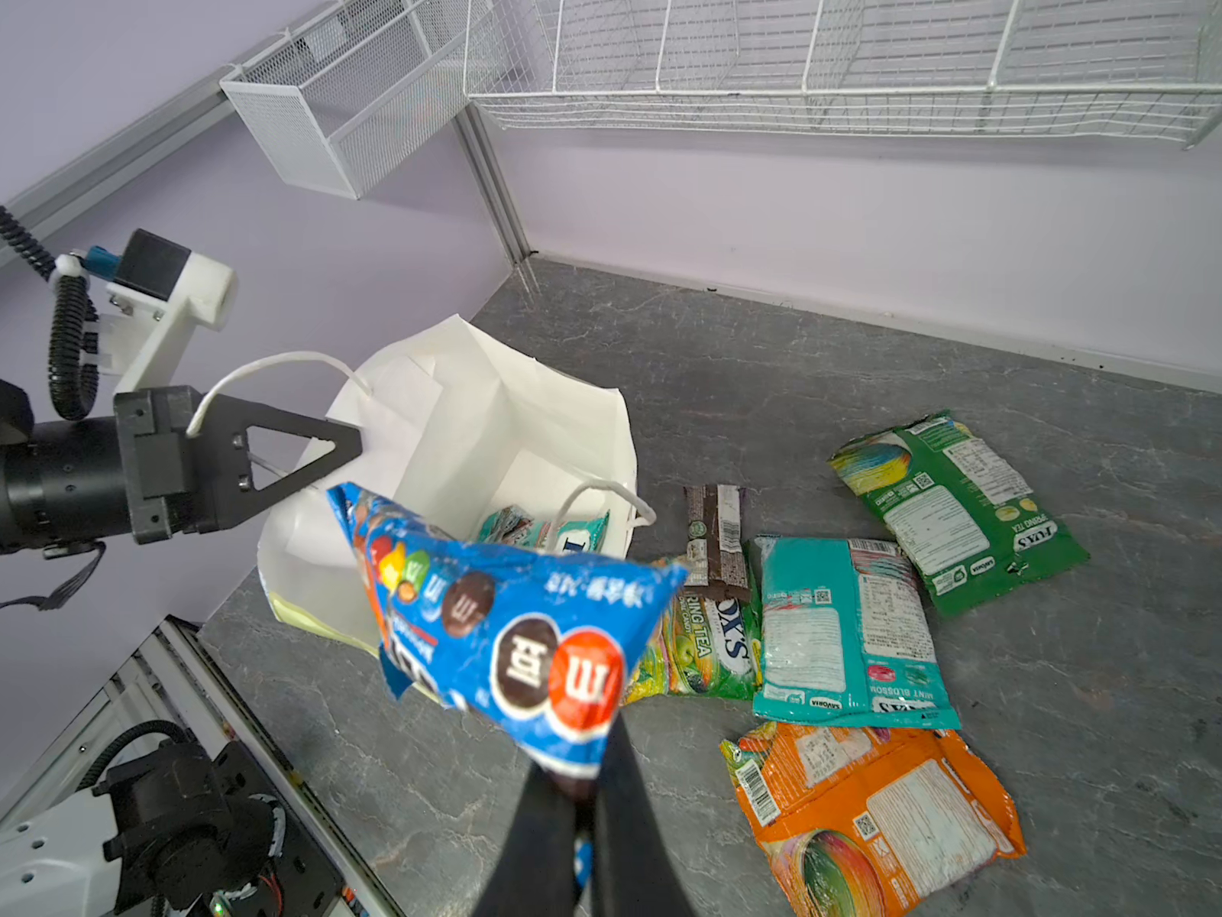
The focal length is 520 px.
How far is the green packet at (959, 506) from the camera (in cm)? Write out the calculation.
True size: about 12.3 cm
Edge pixels: (903, 548), (1012, 467)
Size in the image = sqrt((1012 - 903)^2 + (548 - 467)^2) = 136 px
Distance = focal length * true size / size in the image = 520 * 12.3 / 136 = 47.0 cm
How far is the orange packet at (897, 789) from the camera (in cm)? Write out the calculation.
True size: about 16.1 cm
Edge pixels: (764, 851), (974, 755)
Size in the image = sqrt((974 - 764)^2 + (851 - 755)^2) = 231 px
Distance = focal length * true size / size in the image = 520 * 16.1 / 231 = 36.2 cm
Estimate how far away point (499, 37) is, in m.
0.603
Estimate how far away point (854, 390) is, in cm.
56.6
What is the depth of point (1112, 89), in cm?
27.4
